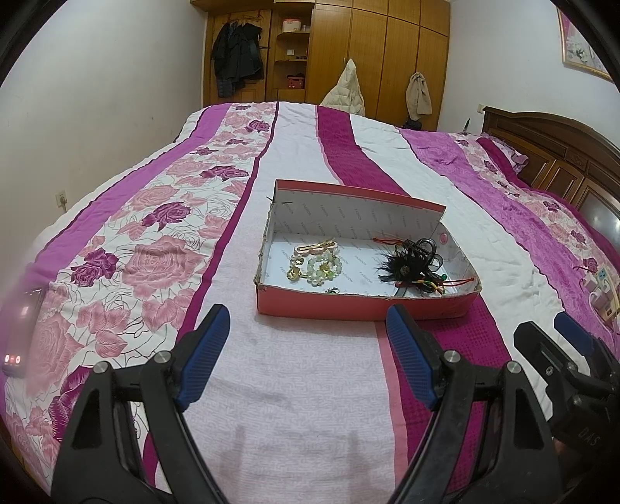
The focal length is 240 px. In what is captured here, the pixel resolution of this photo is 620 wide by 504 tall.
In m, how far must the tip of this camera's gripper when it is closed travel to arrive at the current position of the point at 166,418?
0.096

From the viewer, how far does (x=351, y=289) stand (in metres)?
0.283

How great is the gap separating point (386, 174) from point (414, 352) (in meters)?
0.681

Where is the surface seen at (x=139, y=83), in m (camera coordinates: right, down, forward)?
(-1.412, -1.386, 1.277)

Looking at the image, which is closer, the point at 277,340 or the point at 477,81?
the point at 277,340

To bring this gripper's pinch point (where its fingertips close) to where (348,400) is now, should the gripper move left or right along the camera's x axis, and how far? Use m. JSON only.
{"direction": "right", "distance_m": 0.037}

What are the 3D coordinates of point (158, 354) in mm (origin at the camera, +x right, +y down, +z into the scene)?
(-53, 39, 67)

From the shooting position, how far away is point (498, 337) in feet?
0.732

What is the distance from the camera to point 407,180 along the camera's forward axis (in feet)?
2.144

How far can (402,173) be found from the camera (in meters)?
0.704

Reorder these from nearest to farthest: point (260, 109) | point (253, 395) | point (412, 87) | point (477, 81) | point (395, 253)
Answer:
point (253, 395) → point (395, 253) → point (260, 109) → point (477, 81) → point (412, 87)

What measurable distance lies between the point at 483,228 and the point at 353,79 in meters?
2.213

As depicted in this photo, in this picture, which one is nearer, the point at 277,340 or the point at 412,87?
the point at 277,340

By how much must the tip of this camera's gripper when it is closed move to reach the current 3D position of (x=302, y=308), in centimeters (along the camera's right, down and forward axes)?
(-0.3, 2.6, 10.0)

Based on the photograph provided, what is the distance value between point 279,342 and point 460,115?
8.815ft

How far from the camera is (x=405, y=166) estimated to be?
31.16 inches

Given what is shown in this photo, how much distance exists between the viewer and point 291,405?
0.168 metres

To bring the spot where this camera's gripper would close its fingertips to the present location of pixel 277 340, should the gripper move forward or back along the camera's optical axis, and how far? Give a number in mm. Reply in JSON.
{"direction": "forward", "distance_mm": 90}

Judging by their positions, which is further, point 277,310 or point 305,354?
point 277,310

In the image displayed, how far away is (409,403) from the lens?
0.170 meters

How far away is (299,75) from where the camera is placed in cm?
225.6

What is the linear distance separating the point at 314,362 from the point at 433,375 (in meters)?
0.162

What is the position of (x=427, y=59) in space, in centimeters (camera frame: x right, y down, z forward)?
(136.9, -210.6, 178.9)

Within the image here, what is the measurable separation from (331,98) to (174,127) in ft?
5.609

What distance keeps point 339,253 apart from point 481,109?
2.257 meters

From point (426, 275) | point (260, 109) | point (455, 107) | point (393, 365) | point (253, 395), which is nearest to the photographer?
point (253, 395)

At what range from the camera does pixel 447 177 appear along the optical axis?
2.537 ft
